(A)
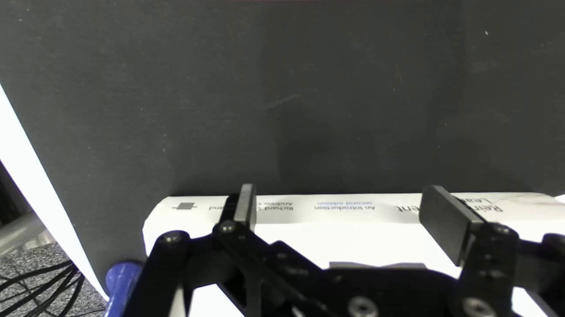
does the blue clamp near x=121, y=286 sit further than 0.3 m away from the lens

no

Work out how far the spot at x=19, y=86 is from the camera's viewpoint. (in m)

approx. 0.173 m

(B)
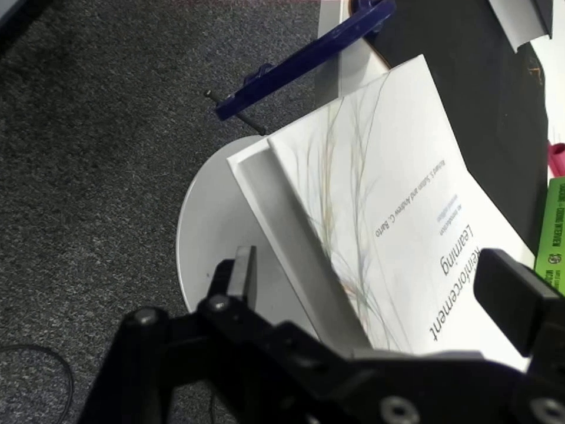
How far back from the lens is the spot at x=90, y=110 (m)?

approx. 0.885 m

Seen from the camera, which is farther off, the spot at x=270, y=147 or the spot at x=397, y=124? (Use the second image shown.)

the spot at x=397, y=124

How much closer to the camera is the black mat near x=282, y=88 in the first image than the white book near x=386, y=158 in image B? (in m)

0.061 m

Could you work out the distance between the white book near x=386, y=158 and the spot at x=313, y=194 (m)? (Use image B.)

approx. 0.072 m

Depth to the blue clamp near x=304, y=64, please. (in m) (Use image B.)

approx. 0.274 m

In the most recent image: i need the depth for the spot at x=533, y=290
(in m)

approx. 0.123 m

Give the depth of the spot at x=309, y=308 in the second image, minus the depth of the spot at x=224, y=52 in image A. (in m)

0.048 m

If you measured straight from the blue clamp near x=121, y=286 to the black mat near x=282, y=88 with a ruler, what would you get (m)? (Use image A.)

approx. 0.162 m

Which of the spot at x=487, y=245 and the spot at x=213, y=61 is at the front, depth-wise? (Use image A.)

the spot at x=487, y=245

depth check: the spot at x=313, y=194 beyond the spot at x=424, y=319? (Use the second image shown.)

no

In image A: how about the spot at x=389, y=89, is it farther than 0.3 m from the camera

no

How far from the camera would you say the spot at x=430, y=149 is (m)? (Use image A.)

approx. 0.191 m

